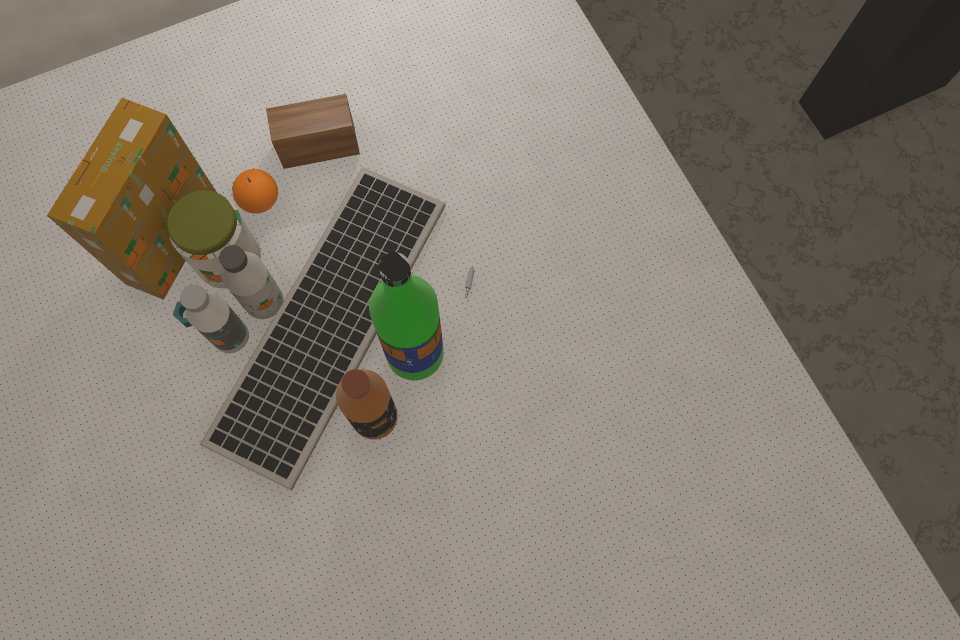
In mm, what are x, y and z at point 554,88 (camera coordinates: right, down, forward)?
(110, -342, 1195)

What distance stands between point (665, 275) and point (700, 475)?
0.891 ft

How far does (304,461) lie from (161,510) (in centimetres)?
18.5

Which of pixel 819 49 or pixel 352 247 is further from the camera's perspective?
pixel 819 49

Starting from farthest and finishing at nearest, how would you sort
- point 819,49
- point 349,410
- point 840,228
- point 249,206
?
point 819,49 → point 840,228 → point 249,206 → point 349,410

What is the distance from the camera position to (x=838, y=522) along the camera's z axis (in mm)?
1002

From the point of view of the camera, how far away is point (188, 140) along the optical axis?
1162mm

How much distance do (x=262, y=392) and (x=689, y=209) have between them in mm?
631

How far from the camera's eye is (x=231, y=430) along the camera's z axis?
101.4 cm

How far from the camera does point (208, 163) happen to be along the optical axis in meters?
1.150

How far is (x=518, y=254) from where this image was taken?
1.111 meters

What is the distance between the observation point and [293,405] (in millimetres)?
1026

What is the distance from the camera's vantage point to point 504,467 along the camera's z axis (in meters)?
1.019

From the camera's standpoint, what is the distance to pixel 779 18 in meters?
2.040

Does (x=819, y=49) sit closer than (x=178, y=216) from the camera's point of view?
No

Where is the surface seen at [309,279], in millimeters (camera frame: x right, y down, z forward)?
(-228, -54, 1078)

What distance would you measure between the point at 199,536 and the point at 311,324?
29.5cm
